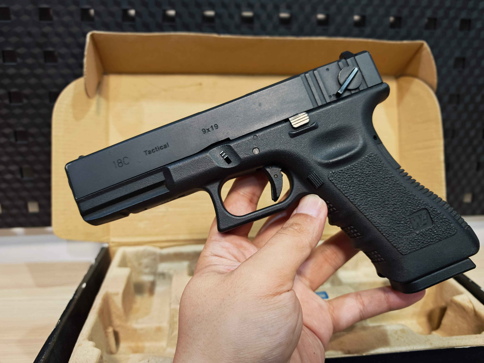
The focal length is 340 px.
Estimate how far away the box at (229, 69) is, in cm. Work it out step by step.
Opposite edges: (51, 140), (443, 140)
True size ≈ 35.6 cm
Apparent size = 443 - 51 = 392 px
Distance from the camera = focal length × true size / apparent size = 340 × 35.6 / 392 = 30.9 cm
